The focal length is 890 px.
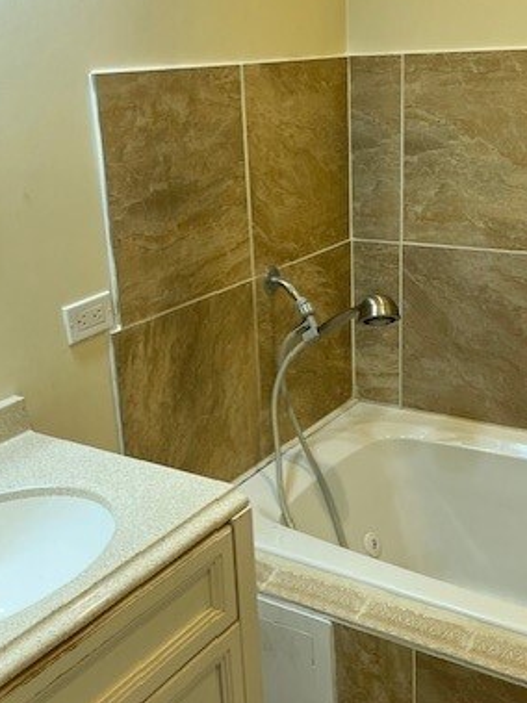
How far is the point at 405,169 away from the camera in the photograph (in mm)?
2252

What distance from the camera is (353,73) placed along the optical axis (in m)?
2.26

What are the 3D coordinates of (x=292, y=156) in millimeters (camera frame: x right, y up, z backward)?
(68, 453, -2091)

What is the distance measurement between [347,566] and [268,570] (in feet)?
0.51

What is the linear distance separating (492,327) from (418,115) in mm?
555

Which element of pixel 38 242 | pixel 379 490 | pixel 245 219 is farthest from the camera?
pixel 379 490

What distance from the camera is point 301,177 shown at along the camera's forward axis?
84.1 inches

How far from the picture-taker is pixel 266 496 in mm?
2060

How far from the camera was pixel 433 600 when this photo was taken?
1589 mm

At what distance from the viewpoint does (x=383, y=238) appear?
92.0 inches

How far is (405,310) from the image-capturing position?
2.36 m

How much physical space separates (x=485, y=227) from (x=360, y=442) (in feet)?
2.07

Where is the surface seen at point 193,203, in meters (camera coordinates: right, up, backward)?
(-0.14, 0.30, -1.83)

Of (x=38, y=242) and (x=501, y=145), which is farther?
(x=501, y=145)

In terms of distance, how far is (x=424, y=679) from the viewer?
1.54 m

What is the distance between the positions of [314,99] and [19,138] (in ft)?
2.86

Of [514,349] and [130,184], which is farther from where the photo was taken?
[514,349]

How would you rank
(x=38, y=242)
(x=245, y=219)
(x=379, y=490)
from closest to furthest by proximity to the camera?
(x=38, y=242) → (x=245, y=219) → (x=379, y=490)

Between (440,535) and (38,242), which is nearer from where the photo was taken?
(38,242)

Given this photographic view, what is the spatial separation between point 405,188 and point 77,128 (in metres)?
0.97

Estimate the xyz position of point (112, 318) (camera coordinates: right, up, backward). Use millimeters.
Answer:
(-284, 62, -1693)

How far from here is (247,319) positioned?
6.65 feet

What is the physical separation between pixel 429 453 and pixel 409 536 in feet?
0.75
